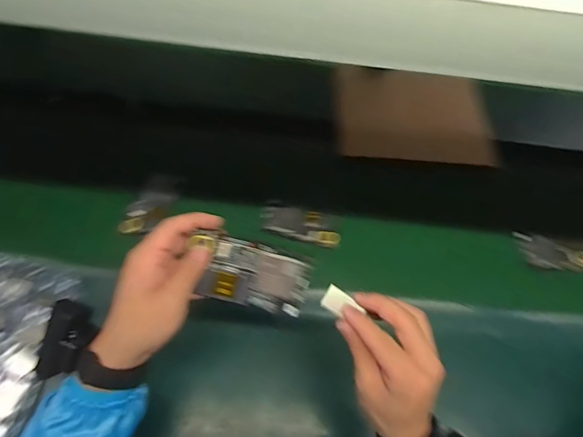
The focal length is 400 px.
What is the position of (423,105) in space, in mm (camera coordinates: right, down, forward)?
(270, -232, 829)

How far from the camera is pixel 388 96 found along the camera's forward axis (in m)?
0.83

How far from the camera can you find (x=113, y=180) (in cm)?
114.2

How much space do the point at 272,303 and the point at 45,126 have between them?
0.81 m

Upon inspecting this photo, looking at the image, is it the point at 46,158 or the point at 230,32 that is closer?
the point at 230,32

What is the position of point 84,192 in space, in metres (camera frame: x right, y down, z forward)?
(-0.570, -0.071, 1.093)

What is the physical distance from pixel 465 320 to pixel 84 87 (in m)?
0.96

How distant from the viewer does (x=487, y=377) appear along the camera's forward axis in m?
0.59

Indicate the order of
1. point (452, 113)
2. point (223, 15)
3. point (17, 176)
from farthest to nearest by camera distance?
point (17, 176)
point (452, 113)
point (223, 15)

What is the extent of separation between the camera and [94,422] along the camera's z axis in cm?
36.6

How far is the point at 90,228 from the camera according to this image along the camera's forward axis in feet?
3.75

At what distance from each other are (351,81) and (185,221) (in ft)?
1.94

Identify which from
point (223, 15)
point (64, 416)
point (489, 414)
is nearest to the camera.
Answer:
point (223, 15)

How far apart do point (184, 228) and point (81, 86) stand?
76.8 centimetres

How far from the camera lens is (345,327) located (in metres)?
0.38

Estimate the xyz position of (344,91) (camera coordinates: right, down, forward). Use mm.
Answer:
(106, -256, 811)

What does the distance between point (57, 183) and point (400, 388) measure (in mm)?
992

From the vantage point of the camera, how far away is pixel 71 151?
1.01m

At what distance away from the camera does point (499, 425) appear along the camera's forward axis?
56.6cm

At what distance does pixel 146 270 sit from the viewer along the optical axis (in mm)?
355

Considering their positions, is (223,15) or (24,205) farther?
(24,205)

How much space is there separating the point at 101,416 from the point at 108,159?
87.3cm

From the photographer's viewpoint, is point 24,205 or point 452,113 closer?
point 452,113
